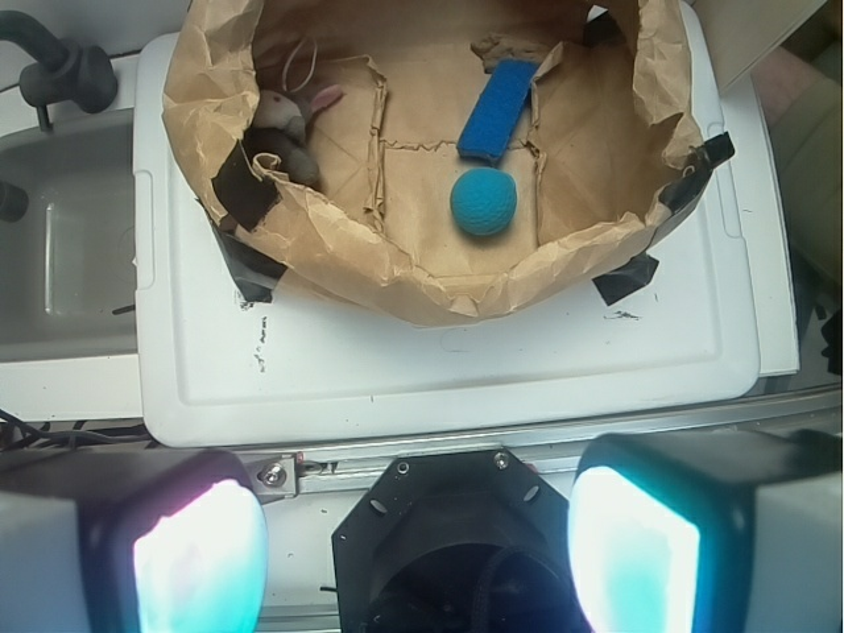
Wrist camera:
Q: ok so the crumpled brown paper bag and the grey toy mouse, which one is further away from the camera in this shot
Reply in plain English.
A: Looks like the grey toy mouse.
Q: Verify: width of the blue ball > 68 mm?
A: No.
Q: depth of the blue ball
Reply in plain English.
A: 257 mm or so.
